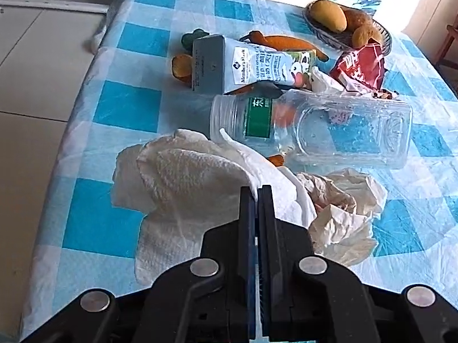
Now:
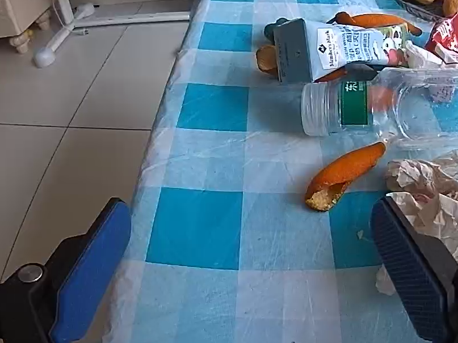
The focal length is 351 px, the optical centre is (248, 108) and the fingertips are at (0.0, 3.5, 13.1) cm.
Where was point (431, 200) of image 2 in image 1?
[322, 209]
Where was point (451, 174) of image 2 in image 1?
[342, 188]
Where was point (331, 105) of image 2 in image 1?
[238, 117]
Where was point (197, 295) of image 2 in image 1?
[110, 280]
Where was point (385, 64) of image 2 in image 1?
[291, 86]
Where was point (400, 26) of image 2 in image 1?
[309, 52]
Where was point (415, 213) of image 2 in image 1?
[307, 219]
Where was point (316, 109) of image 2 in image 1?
[224, 120]
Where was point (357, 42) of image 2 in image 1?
[268, 63]
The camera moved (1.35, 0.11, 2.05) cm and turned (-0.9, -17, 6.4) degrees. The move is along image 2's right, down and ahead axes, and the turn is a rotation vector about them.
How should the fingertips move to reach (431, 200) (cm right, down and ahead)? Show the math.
Same point in image 1: (322, 209)
Lens distortion: too large to triangulate
Depth by eye ~ 17.5 cm
Right of the camera ~ 10.3 cm
Down from the camera ~ 5.2 cm
From the fingertips = (right, down, depth) - fingertips = (10.3, 5.2, 17.5) - (0.0, 3.5, 13.1) = (10.3, 1.7, 4.4) cm
Between the fingers? no
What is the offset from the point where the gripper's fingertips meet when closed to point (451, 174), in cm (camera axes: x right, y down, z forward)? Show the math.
Same point in image 1: (342, 188)
Lens distortion: too large to triangulate
Depth by eye ~ 19.3 cm
Right of the camera ~ 12.8 cm
Down from the camera ~ 4.2 cm
From the fingertips = (right, down, depth) - fingertips = (12.8, 4.2, 19.3) - (0.0, 3.5, 13.1) = (12.8, 0.7, 6.2) cm
Between the fingers? no
